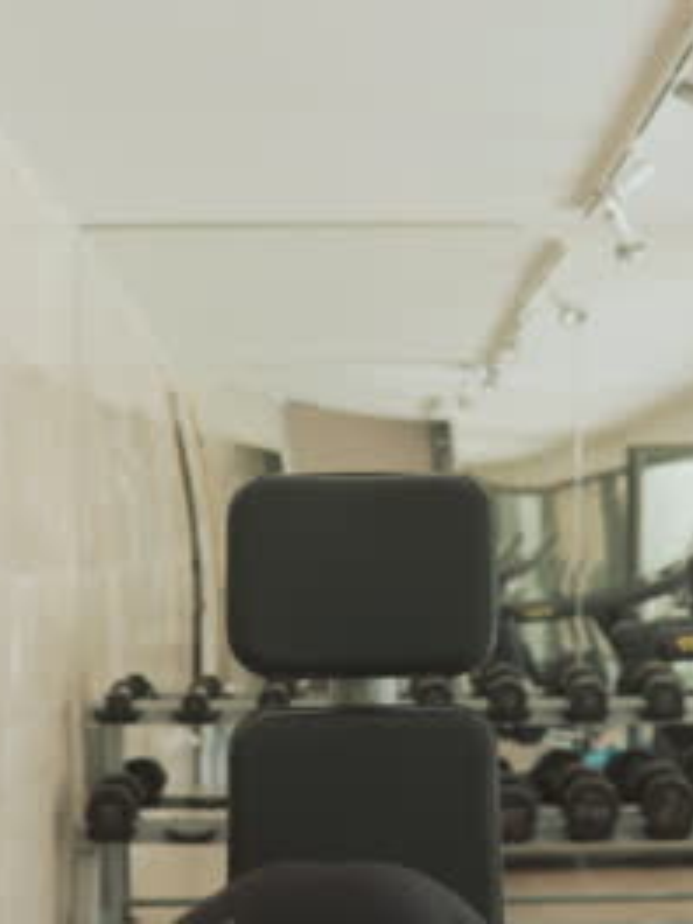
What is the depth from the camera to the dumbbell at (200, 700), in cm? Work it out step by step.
Edge pixels: (214, 676), (192, 725)
Physical size across the line of sight ≈ 15.9 cm
Apparent size = √((214 − 192)² + (725 − 676)²) = 54 px
Focal length ≈ 1470 px
Distance = focal length × physical size ÷ apparent size = 1470 × 15.9 ÷ 54 = 432.8 cm
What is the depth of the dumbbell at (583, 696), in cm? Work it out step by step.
Edge pixels: (583, 662), (583, 723)
Physical size across the line of sight ≈ 18.2 cm
Apparent size = 723 − 662 = 61 px
Distance = focal length × physical size ÷ apparent size = 1470 × 18.2 ÷ 61 = 438.6 cm
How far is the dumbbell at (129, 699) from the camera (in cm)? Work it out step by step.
Edge pixels: (144, 675), (102, 723)
Physical size across the line of sight ≈ 18.9 cm
Apparent size = √((144 − 102)² + (723 − 675)²) = 64 px
Distance = focal length × physical size ÷ apparent size = 1470 × 18.9 ÷ 64 = 434.1 cm
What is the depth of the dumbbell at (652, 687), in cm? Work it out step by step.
Edge pixels: (621, 690), (686, 691)
Physical size across the line of sight ≈ 19.4 cm
Apparent size = √((686 − 621)² + (691 − 690)²) = 65 px
Distance = focal length × physical size ÷ apparent size = 1470 × 19.4 ÷ 65 = 438.7 cm
